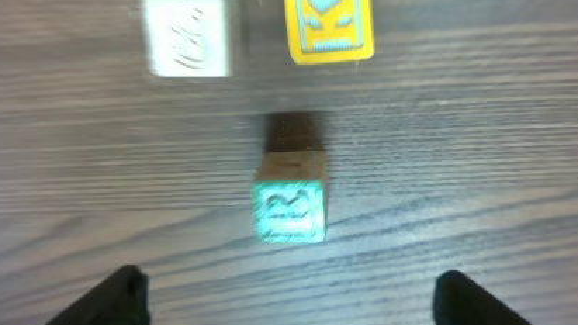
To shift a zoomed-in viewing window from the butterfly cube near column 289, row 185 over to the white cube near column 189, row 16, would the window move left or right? left
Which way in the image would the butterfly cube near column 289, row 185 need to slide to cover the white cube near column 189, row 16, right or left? left
